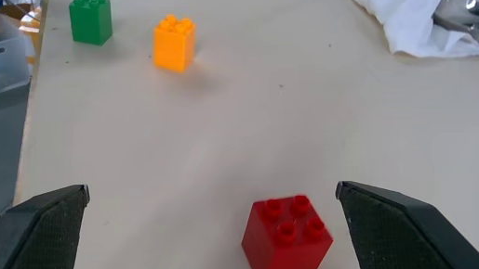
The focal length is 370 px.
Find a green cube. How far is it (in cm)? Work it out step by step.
Position in the image: (88, 10)
Opposite edges: (71, 19), (111, 19)
Apparent size = 111 - 71 = 40 px
Actual size ≈ 3.8 cm
Depth = focal length × actual size / apparent size = 370 × 3.8 / 40 = 35.1 cm
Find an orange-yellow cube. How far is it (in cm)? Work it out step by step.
Position in the image: (173, 33)
Opposite edges: (172, 70), (176, 18)
Apparent size = √((176 - 172)² + (70 - 18)²) = 52 px
Actual size ≈ 4.6 cm
Depth = focal length × actual size / apparent size = 370 × 4.6 / 52 = 32.7 cm
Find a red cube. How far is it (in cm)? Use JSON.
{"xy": [287, 240], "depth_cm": 16.6}
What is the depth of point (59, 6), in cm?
43.1
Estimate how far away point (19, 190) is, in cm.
22.2
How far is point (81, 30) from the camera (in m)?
0.361
